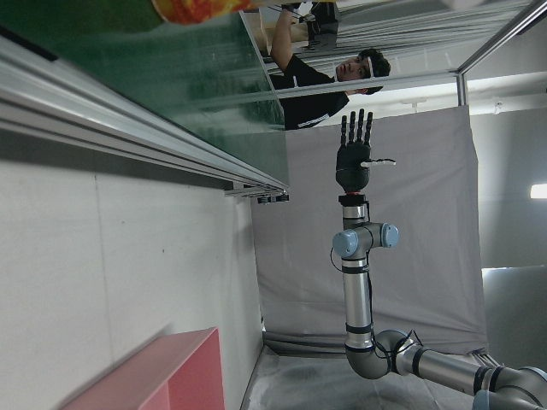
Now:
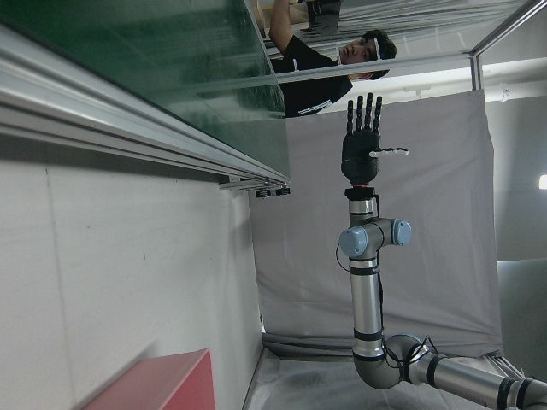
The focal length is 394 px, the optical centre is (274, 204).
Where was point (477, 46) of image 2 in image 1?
[462, 65]
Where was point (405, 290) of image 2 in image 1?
[396, 291]
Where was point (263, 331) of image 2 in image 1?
[264, 330]
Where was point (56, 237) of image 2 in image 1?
[101, 229]
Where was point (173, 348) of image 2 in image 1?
[186, 331]
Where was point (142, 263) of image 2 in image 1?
[161, 255]
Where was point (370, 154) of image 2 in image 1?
[361, 164]
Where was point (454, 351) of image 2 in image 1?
[442, 348]
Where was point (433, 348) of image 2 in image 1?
[418, 341]
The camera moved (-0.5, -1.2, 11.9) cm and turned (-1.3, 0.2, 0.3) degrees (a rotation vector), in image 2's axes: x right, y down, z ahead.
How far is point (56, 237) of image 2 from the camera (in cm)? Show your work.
Same point in image 1: (101, 229)
Lens distortion: small
Without the rotation = (101, 229) rotated by (1.3, -0.2, -0.3) degrees = (100, 221)
Shift in x = 100 − 56 = 44 px
Pixels from centre = 100 − 274 = -174 px
Depth = (focal length × move right − pixels from centre × move ahead) / shift = (394 × (-0.5) − (-174) × 11.9) / 44 = (-197 − (-2070.6)) / 44 = 1873.6 / 44 = 42.6 cm
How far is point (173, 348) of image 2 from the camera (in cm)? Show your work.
Same point in image 1: (186, 331)
Lens distortion: small
Without the rotation = (186, 331) rotated by (1.3, -0.2, -0.3) degrees = (186, 322)
Shift in y = 322 − 348 = -26 px
Pixels from centre = 322 − 204 = 118 px
Depth = (focal length × move down − pixels from centre × move ahead) / shift = (394 × (-1.2) − 118 × 11.9) / (-26) = (-472.8 − 1404.2) / (-26) = -1877 / (-26) = 72.2 cm
